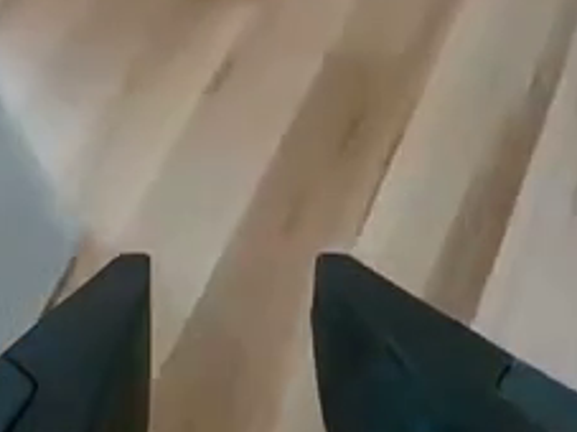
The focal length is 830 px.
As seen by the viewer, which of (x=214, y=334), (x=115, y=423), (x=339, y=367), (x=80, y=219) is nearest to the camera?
(x=115, y=423)

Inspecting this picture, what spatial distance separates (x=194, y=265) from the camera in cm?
29.4

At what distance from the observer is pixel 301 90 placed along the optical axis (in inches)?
12.92

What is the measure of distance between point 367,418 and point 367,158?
0.718 ft

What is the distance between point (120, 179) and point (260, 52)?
0.08 m

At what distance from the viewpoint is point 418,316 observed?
0.09 meters

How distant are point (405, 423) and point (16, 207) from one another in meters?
0.22

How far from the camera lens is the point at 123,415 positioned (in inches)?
2.98

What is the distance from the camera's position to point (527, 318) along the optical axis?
259 millimetres

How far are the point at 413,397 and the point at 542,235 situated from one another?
20.6 cm

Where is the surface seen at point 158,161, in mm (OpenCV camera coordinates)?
(-52, -22, 325)

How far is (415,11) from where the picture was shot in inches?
13.27

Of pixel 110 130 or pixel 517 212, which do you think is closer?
pixel 517 212

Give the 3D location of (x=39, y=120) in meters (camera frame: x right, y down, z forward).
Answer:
(-0.111, -0.042, 0.353)

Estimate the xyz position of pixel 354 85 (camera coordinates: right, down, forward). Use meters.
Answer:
(0.024, -0.051, 0.323)

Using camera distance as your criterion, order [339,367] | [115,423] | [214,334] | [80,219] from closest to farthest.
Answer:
1. [115,423]
2. [339,367]
3. [214,334]
4. [80,219]

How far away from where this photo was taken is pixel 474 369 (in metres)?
0.08

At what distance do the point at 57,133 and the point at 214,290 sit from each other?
11.3cm

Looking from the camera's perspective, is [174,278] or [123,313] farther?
[174,278]

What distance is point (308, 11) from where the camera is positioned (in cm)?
35.1

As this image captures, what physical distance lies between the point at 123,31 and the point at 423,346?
1.051ft

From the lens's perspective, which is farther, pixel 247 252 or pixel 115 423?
pixel 247 252

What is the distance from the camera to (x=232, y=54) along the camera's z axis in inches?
13.69
